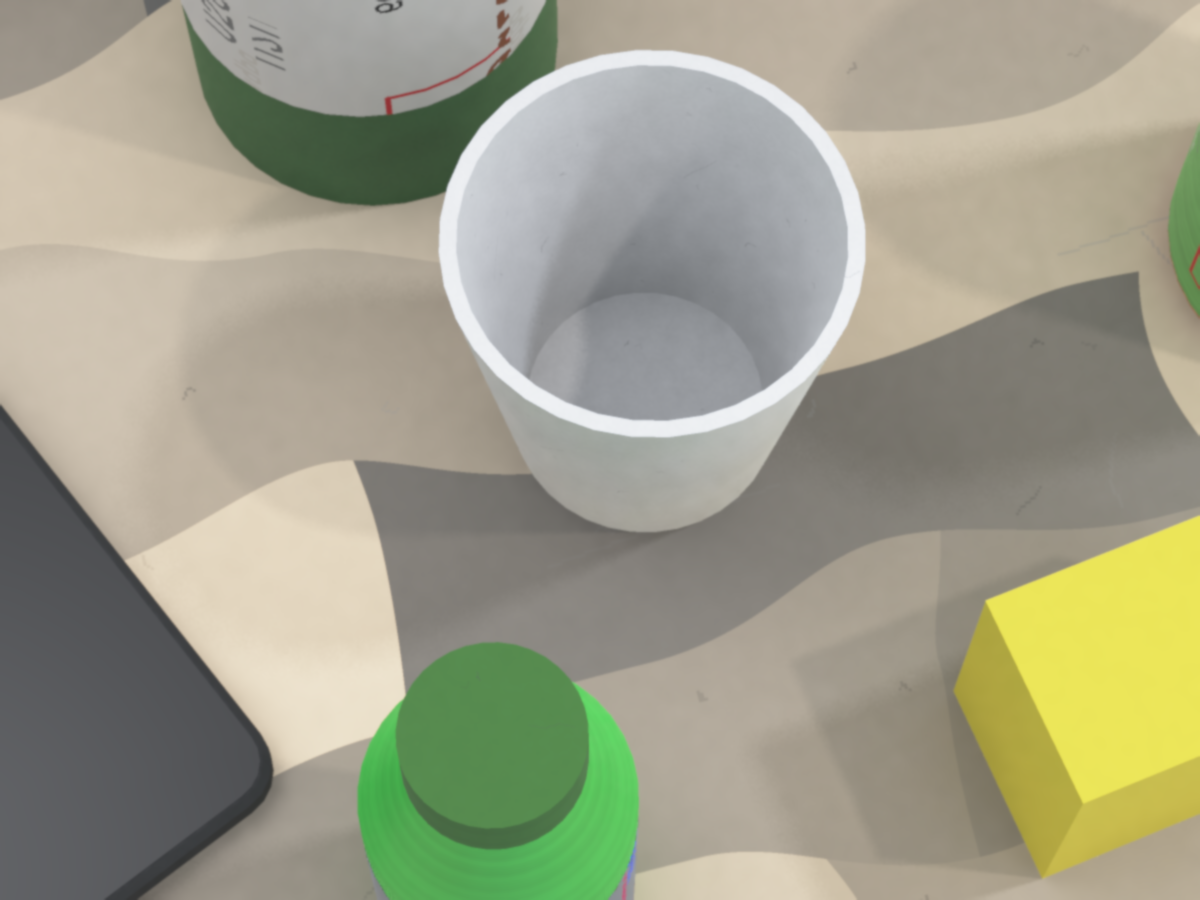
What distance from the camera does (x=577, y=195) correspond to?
0.62 meters

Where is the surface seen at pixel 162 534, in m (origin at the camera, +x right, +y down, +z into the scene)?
(-0.086, 0.017, 0.638)

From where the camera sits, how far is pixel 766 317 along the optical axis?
2.078ft

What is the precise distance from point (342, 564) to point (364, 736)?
1.40 inches

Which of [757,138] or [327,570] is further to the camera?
[327,570]

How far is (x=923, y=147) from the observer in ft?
2.20

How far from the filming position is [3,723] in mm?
615

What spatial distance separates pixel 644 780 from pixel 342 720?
0.195ft

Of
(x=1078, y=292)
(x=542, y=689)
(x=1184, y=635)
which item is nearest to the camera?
(x=542, y=689)

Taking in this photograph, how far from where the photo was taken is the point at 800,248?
605 millimetres

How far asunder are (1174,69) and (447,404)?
0.555 feet

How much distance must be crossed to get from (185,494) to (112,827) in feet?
0.23

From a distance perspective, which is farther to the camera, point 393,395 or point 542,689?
point 393,395

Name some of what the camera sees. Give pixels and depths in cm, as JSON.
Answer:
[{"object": "bottle", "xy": [499, 786], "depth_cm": 49.7}]

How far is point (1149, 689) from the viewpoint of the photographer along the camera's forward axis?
0.57 metres

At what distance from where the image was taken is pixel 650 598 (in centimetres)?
63.4

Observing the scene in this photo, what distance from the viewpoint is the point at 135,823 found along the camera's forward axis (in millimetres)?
608

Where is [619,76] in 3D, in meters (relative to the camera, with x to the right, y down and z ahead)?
(0.004, -0.068, 0.589)
